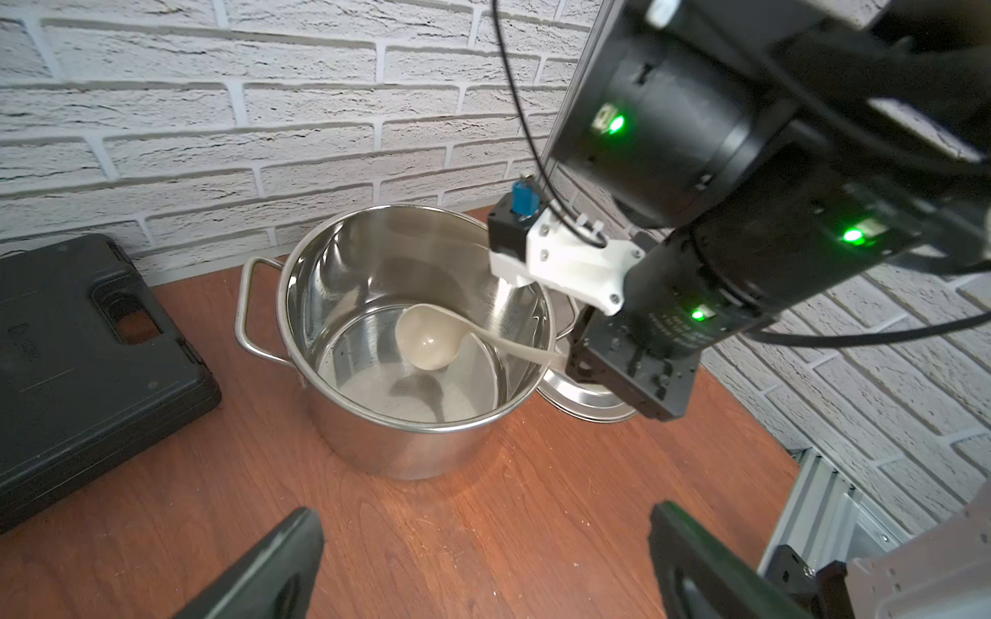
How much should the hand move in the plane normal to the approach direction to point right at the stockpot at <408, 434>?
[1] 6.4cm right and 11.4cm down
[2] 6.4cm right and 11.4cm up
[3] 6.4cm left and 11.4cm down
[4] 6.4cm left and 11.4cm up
[3] 6.4cm left and 11.4cm down

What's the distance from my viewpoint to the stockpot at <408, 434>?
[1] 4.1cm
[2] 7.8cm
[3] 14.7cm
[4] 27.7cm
[4] 27.7cm

